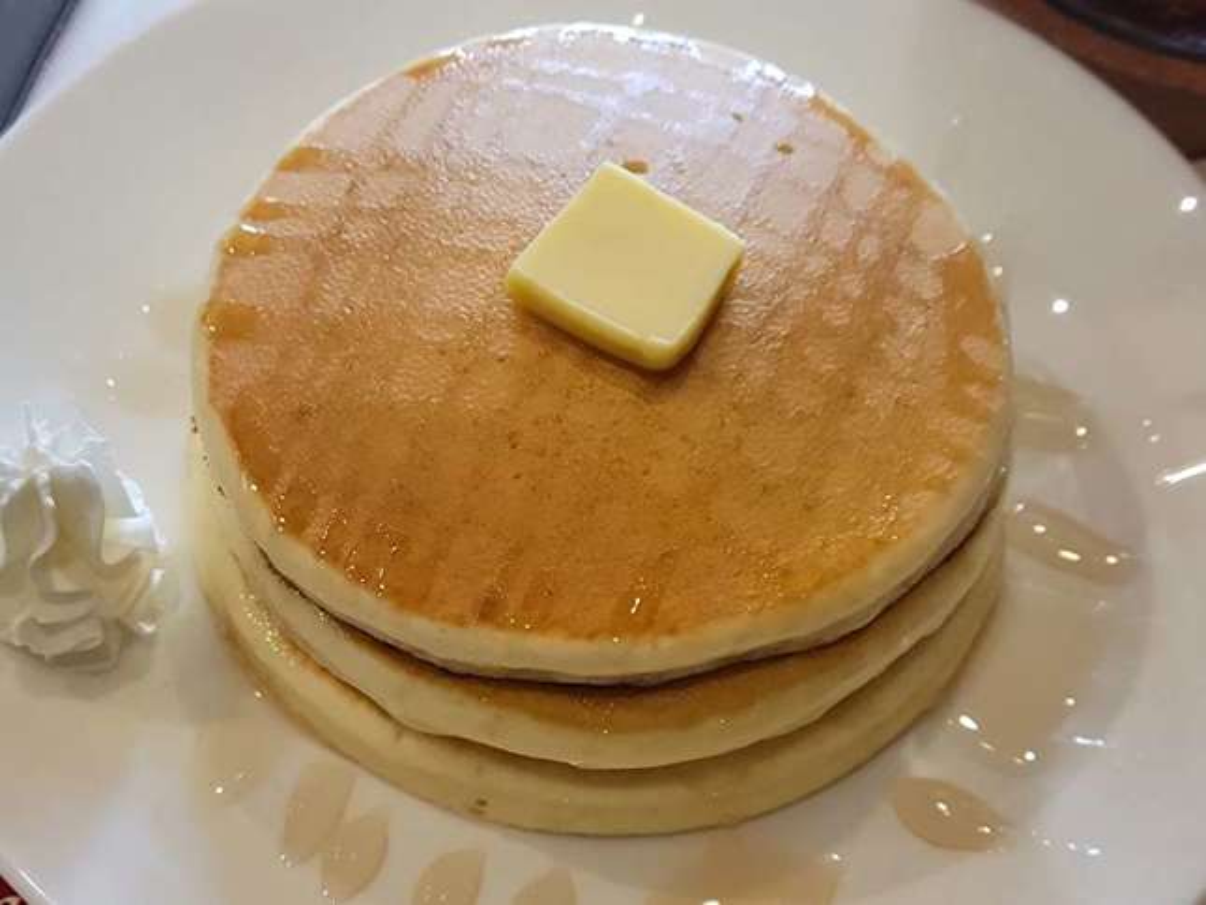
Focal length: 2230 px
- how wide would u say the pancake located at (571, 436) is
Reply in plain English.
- Around 124 mm, I'd say.
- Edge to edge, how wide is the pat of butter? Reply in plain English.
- Somewhere near 28 mm.
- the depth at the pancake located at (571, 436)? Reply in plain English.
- 337 mm, roughly.
